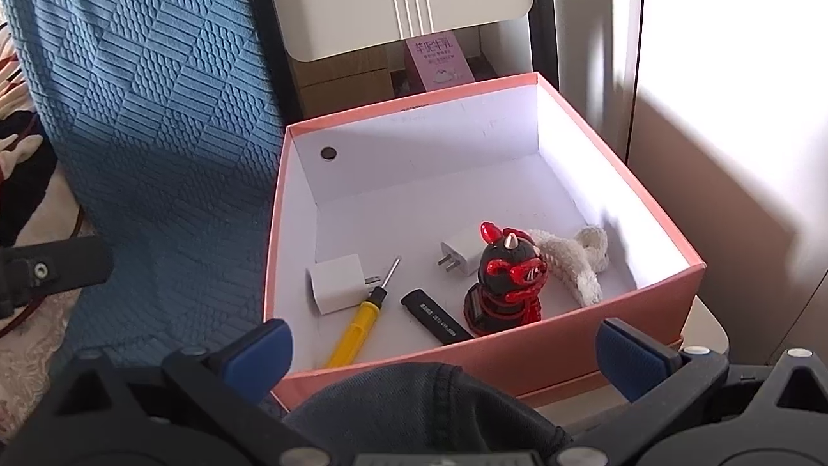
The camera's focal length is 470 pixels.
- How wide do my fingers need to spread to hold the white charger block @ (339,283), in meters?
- I'd estimate 0.050 m.
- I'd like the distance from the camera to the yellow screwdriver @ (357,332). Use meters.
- 0.414 m from the camera.
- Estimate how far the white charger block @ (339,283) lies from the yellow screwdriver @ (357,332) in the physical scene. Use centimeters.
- I get 4.9 cm.
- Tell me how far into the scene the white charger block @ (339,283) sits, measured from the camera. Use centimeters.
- The white charger block @ (339,283) sits about 42.8 cm away.
